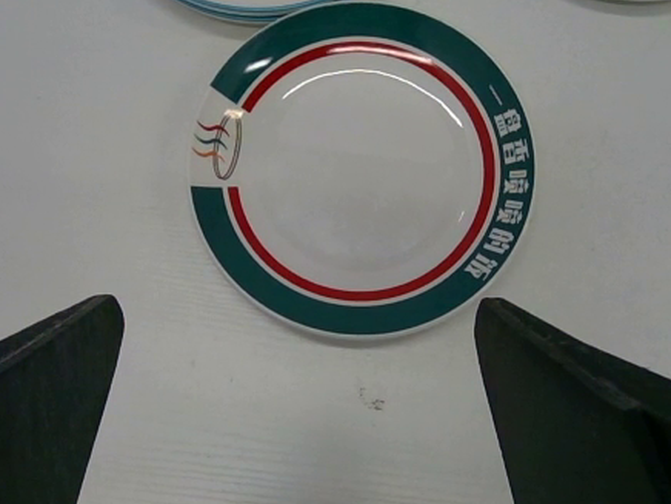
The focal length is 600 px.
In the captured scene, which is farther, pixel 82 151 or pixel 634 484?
pixel 82 151

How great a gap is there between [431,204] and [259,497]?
0.638 feet

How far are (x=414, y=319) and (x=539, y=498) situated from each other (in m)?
0.222

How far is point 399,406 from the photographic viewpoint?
34.3 centimetres

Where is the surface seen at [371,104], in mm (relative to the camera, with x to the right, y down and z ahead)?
(22, -91, 369)

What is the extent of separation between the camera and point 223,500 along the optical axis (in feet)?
1.105

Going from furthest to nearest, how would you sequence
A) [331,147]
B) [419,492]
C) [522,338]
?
1. [331,147]
2. [419,492]
3. [522,338]

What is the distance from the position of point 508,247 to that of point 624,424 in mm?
263

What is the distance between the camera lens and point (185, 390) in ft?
1.138

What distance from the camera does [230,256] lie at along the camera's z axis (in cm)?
34.1

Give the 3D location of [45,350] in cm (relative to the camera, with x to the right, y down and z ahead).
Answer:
(-5.3, 1.8, 10.8)

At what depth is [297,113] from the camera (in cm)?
37.0

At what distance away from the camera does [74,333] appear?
122 millimetres

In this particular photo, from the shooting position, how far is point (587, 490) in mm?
91

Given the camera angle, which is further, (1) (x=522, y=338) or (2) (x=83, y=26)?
(2) (x=83, y=26)

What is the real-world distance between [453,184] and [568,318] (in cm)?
10.2

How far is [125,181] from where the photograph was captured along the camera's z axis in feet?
1.204

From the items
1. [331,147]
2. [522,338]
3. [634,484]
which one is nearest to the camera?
[634,484]

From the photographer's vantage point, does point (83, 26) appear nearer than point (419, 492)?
No

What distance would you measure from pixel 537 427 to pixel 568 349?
16mm

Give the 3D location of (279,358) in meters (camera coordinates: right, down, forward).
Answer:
(-0.033, 0.061, 0.349)

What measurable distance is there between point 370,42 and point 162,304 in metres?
0.201

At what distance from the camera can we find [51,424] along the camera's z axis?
11.1cm
